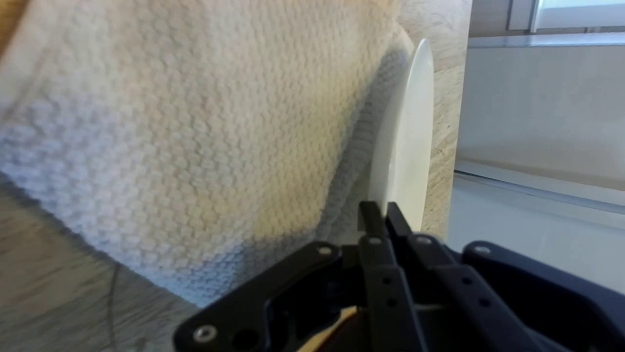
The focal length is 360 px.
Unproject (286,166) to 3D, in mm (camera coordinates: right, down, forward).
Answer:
(-12, -5, 154)

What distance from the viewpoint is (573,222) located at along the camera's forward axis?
1.03 m

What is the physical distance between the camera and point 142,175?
0.359 feet

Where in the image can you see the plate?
(412, 146)

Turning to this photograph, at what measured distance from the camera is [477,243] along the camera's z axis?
0.12 m

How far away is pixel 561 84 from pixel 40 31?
1.17 m

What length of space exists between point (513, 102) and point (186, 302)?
1.12 meters

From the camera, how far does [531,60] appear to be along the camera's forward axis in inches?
39.35

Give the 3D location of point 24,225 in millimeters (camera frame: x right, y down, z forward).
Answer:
(-82, 14, 101)

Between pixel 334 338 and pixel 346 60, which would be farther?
pixel 346 60

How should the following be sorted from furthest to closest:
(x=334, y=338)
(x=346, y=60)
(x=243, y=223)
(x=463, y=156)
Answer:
1. (x=463, y=156)
2. (x=346, y=60)
3. (x=243, y=223)
4. (x=334, y=338)

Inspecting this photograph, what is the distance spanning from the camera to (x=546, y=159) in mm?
1024

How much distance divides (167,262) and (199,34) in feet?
0.25

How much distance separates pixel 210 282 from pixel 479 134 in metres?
1.13

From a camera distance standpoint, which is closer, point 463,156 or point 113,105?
point 113,105

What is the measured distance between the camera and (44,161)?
9.2 cm

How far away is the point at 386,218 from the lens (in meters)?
0.15

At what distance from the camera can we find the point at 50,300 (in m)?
0.11
